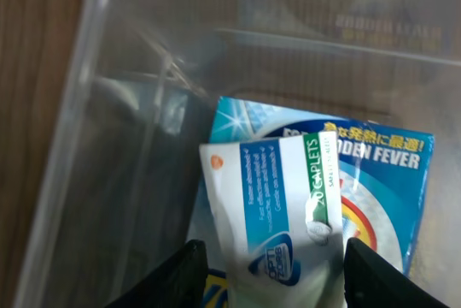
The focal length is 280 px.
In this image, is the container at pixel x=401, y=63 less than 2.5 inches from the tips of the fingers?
no
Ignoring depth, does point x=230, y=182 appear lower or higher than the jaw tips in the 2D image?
higher
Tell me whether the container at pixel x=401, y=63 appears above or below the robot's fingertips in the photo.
above
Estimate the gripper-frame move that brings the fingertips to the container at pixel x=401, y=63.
right by 3.1 inches, up by 1.9 inches, forward by 3.7 inches
